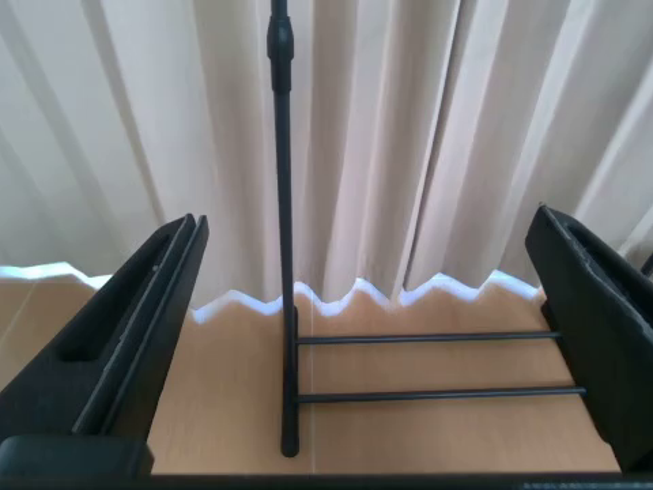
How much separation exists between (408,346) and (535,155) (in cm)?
57.9

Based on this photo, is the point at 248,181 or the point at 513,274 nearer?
the point at 248,181

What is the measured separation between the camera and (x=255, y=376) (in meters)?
1.13

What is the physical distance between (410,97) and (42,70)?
2.345 feet

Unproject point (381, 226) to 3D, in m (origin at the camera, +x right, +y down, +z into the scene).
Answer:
(0.144, -0.048, 1.154)

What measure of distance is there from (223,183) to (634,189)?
1.04m

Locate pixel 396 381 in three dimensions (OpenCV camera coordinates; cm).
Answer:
(17.9, 34.8, 113.0)

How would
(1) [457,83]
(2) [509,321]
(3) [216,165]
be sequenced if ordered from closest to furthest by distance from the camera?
(1) [457,83], (3) [216,165], (2) [509,321]

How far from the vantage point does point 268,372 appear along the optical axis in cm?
114.3

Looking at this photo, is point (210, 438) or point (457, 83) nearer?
point (457, 83)

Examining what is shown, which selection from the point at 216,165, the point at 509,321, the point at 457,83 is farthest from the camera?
the point at 509,321

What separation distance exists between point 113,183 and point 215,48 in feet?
1.44

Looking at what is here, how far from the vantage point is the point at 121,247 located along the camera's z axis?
1.22 meters

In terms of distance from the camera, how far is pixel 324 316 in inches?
50.14

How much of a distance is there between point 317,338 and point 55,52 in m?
0.86

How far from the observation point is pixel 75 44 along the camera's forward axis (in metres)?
0.82

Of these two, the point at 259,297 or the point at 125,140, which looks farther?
the point at 259,297

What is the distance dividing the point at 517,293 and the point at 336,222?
2.139 feet

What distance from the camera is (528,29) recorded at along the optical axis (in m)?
0.83

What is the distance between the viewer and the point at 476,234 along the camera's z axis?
119.0 centimetres

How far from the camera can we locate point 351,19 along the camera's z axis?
2.543ft

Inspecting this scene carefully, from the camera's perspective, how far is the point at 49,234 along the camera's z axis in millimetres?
1174

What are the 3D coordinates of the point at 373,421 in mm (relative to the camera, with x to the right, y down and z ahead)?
(113, 420, 1057)
